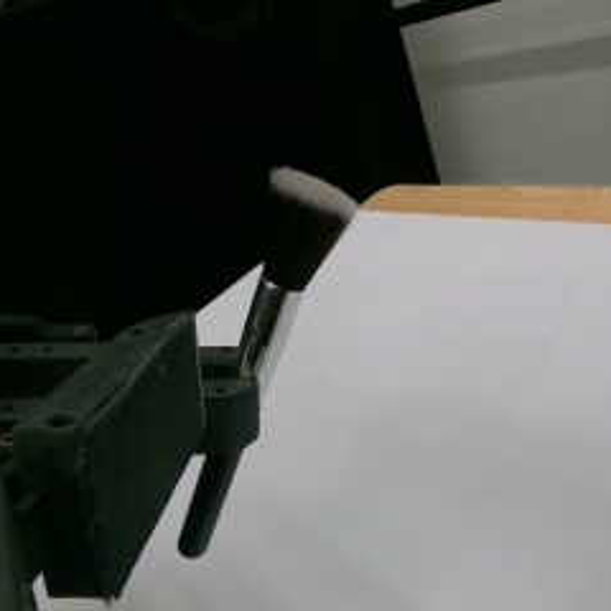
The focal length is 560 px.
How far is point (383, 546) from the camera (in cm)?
28.2
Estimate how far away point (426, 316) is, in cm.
42.9
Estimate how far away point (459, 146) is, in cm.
176.9
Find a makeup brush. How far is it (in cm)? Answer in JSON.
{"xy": [311, 210], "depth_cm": 15.4}
